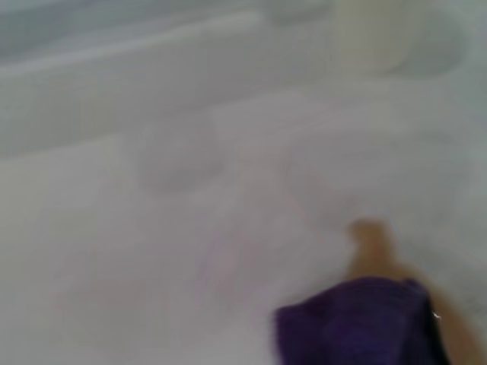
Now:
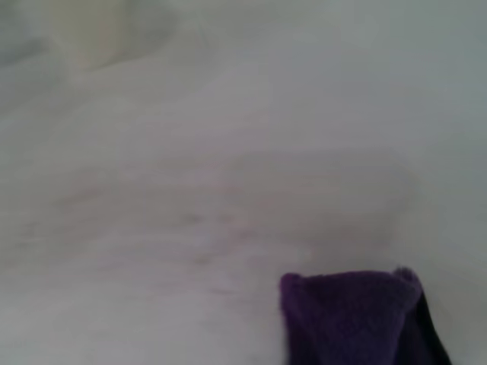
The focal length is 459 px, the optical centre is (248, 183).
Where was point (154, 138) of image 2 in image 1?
[443, 186]
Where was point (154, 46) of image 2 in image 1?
[449, 71]
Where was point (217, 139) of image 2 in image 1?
out of view
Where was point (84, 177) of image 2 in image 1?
[357, 203]
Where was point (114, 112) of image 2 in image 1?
[394, 135]
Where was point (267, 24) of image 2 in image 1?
out of view
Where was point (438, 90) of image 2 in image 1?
out of view
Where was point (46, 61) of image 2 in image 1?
[324, 50]
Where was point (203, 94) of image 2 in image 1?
out of view
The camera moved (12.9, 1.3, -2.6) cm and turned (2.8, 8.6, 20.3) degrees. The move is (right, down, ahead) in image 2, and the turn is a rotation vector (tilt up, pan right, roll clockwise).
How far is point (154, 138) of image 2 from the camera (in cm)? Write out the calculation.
In image 1: (443, 186)
Lens distortion: small
Corrected for the turn = (443, 186) rotated by (-2.8, -8.6, -20.3) degrees = (361, 155)
Parallax in x = 361 - 154 = 207 px
Pixels from centre = 361 - 248 = 113 px
Depth = (focal length * move right - pixels from centre * move ahead) / parallax = (459 * 12.9 - 113 * (-2.6)) / 207 = (5921.1 - (-293.8)) / 207 = 6214.9 / 207 = 30.0 cm
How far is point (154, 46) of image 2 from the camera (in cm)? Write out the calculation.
In image 1: (449, 71)
Lens distortion: small
Corrected for the turn = (449, 71) rotated by (-2.8, -8.6, -20.3) degrees = (327, 51)
Parallax in x = 327 - 154 = 173 px
Pixels from centre = 327 - 248 = 79 px
Depth = (focal length * move right - pixels from centre * move ahead) / parallax = (459 * 12.9 - 79 * (-2.6)) / 173 = (5921.1 - (-205.4)) / 173 = 6126.5 / 173 = 35.4 cm
